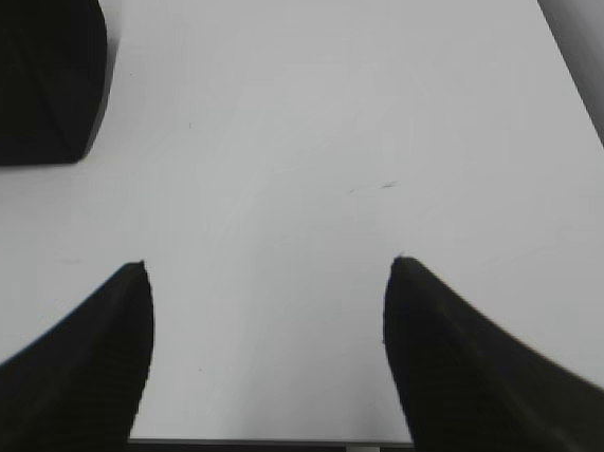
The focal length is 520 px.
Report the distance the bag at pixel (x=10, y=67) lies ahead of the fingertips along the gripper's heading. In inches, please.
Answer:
8.4 inches or so.
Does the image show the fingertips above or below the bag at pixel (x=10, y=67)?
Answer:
The fingertips appear below the bag at pixel (x=10, y=67) in the image.
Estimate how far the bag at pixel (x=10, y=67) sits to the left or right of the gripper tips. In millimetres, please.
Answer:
For the bag at pixel (x=10, y=67): 148 millimetres to the left.
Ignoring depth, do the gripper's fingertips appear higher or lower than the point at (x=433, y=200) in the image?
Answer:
The gripper's fingertips are lower in the image.
